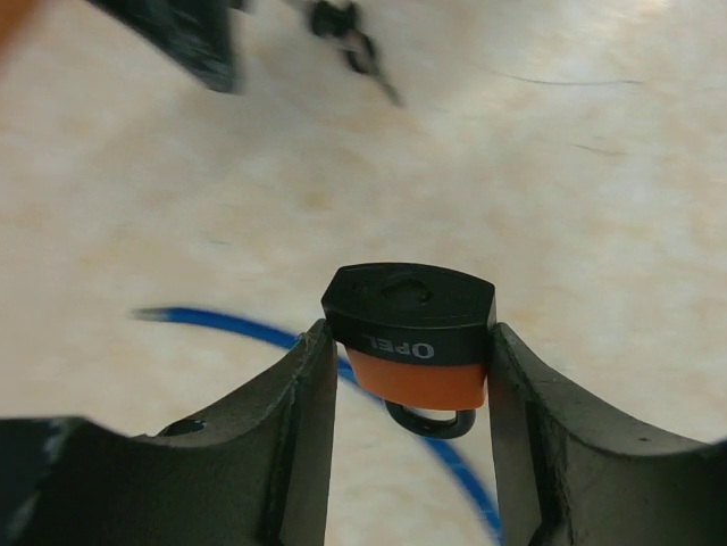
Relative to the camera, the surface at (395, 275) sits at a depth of 13.5 centimeters.
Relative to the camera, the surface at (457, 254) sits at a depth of 31.2 centimeters.
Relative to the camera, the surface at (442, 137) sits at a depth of 30.7 centimeters.
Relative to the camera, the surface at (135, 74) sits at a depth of 39.1 centimeters.
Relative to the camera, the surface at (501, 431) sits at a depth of 11.4 centimeters.
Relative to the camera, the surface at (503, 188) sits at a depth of 29.6 centimeters.
